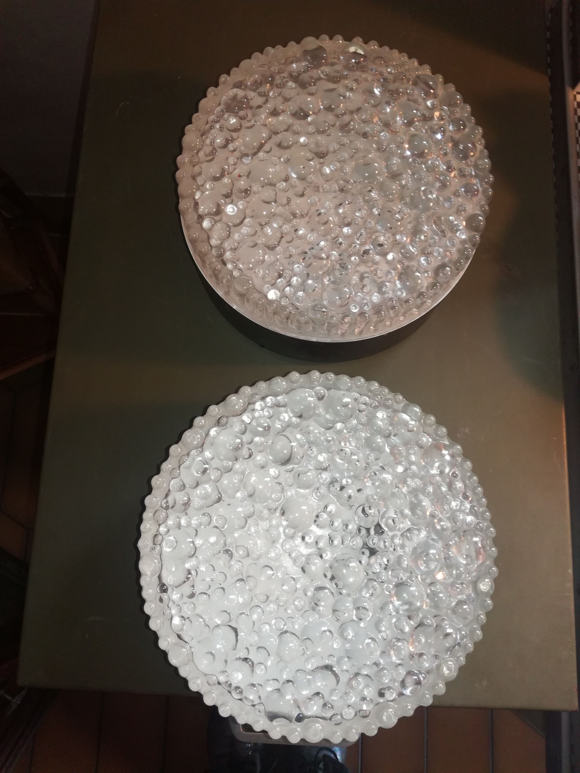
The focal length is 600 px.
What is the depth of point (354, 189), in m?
0.57
